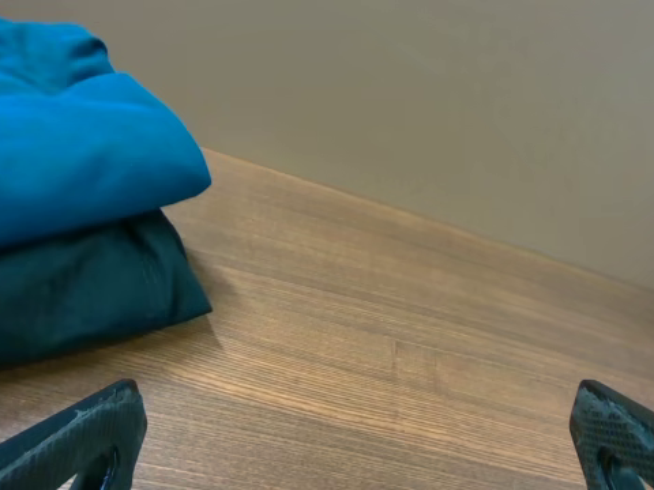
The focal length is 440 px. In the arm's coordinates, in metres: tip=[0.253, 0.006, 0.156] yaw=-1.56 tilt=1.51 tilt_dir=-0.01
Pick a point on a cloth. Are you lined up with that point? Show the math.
Cloth: pixel (63, 154)
Where the gripper would land, going straight down: below the image
Error right in the image ≈ -0.160 m
Error up in the image ≈ 0.177 m
Image right, in the arm's axes = (cos(yaw), sin(yaw)) = (cos(-1.56), sin(-1.56)) = (0.011, -1.000)
Image up, in the arm's axes = (-sin(yaw), cos(yaw)) = (1.000, 0.011)
Move = error right · image right + error up · image up = -0.160 · (0.011, -1.000) + 0.177 · (1.000, 0.011) = (0.175, 0.162) m
New position = tip + move = (0.253, 0.006) + (0.175, 0.162) = (0.428, 0.168) m
Length of the move = √(0.175² + 0.162²) = 0.238 m
Lined up (within 0.02 m)? 0.238 ≥ 0.02, so no
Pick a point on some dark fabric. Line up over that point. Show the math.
Dark fabric: pixel (93, 286)
Where the gripper would land, going straight down: below the image
Error right in the image ≈ -0.122 m
Error up in the image ≈ 0.140 m
Image right, in the arm's axes = (cos(yaw), sin(yaw)) = (cos(-1.56), sin(-1.56)) = (0.011, -1.000)
Image up, in the arm's axes = (-sin(yaw), cos(yaw)) = (1.000, 0.011)
Move = error right · image right + error up · image up = -0.122 · (0.011, -1.000) + 0.140 · (1.000, 0.011) = (0.139, 0.124) m
New position = tip + move = (0.253, 0.006) + (0.139, 0.124) = (0.392, 0.130) m
Length of the move = √(0.139² + 0.124²) = 0.186 m
Lined up before moving (within 0.02 m)? 0.186 ≥ 0.02, so no
